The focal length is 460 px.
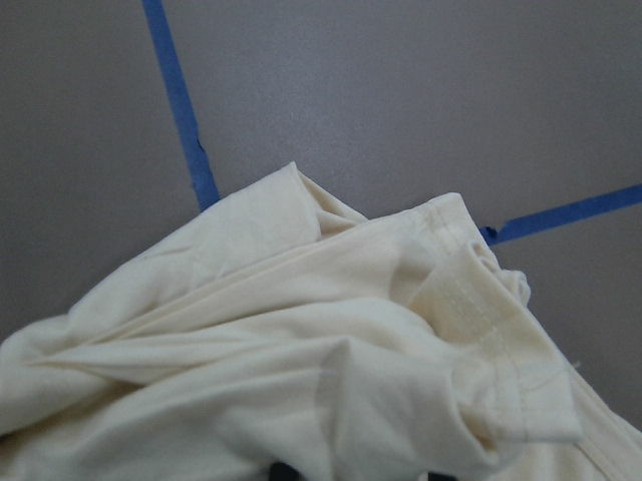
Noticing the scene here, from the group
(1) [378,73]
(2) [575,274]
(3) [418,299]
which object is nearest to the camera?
(3) [418,299]

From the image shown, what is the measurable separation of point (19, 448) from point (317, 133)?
0.181 metres

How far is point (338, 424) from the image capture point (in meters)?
0.160

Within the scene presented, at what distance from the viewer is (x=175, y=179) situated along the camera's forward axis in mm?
216

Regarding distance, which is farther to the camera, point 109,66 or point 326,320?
point 109,66

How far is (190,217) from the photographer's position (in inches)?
8.31

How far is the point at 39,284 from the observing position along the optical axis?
19.1cm

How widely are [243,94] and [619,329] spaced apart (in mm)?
220

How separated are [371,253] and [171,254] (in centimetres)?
8.3

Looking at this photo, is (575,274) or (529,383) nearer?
(529,383)

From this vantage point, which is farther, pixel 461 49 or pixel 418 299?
pixel 461 49

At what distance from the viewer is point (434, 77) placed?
26.3 centimetres

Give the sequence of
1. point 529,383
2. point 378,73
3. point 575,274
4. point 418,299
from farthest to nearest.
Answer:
point 378,73 > point 575,274 > point 418,299 > point 529,383

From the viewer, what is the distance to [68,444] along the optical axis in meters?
0.159

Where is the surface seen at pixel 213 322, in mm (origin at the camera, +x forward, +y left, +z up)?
(179, 42, -32)

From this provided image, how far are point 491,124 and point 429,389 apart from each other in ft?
0.534

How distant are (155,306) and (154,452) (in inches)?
2.07

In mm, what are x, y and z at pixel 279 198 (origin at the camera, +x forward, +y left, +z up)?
(204, 19, 18)

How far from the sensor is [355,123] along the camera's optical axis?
0.799ft

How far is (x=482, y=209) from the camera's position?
0.774 ft

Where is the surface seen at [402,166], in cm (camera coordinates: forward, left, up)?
(23.8, -4.1, 3.7)

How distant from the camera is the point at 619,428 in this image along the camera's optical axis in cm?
19.1

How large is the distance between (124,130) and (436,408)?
18.4 cm
